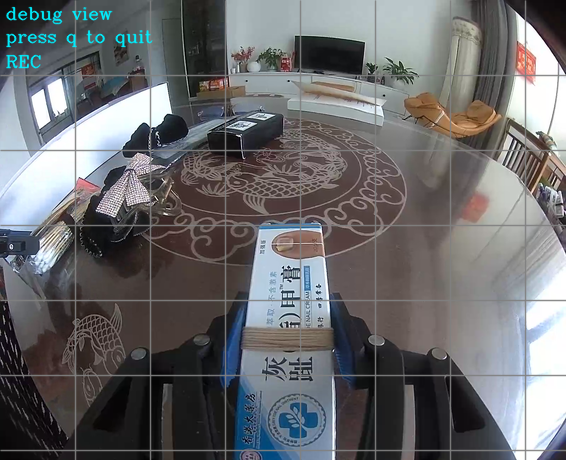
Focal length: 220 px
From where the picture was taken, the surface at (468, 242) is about seventeen centimetres away.
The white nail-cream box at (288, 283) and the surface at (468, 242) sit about twenty centimetres from each other.
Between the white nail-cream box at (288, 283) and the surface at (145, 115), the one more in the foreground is the white nail-cream box at (288, 283).
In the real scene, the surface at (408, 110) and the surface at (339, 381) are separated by two hundred nineteen centimetres, point to point.
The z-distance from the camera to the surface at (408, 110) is one hundred forty-nine centimetres.
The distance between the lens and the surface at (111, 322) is eleven centimetres.
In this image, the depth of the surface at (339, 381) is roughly ten centimetres.
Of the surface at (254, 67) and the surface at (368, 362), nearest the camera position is the surface at (368, 362).
